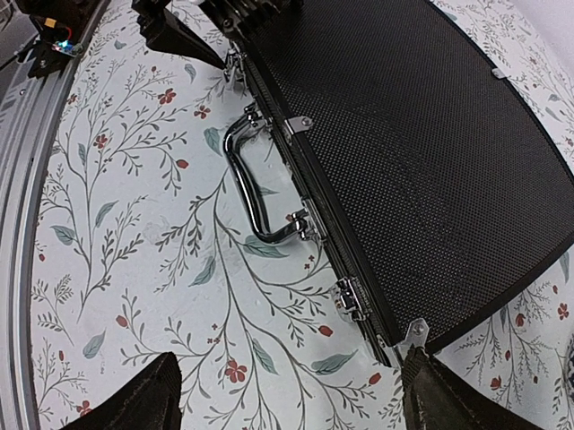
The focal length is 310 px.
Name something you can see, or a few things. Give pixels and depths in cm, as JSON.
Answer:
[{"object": "case", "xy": [421, 134], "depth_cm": 17.6}]

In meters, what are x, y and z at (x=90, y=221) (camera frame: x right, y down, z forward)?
(-0.167, 0.007, 0.220)

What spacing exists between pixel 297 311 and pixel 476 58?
255mm

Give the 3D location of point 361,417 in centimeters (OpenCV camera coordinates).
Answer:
(5.0, 13.8, 17.2)

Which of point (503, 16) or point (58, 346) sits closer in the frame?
point (58, 346)

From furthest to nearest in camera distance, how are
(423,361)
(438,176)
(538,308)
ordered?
(538,308), (438,176), (423,361)

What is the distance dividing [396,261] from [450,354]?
4.23 inches

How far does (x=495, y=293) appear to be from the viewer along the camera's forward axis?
0.14 m

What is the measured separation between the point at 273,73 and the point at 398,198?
0.12 metres

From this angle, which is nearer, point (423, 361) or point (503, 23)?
point (423, 361)

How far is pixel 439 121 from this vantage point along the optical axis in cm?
18.0

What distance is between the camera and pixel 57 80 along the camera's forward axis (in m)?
0.28

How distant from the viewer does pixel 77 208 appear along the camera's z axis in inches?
8.81

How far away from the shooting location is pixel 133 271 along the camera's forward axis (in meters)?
0.21

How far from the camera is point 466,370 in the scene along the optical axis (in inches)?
7.09

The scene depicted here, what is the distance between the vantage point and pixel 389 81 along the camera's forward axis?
0.19 m

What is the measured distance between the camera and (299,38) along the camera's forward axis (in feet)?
0.67

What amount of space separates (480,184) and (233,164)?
0.18m
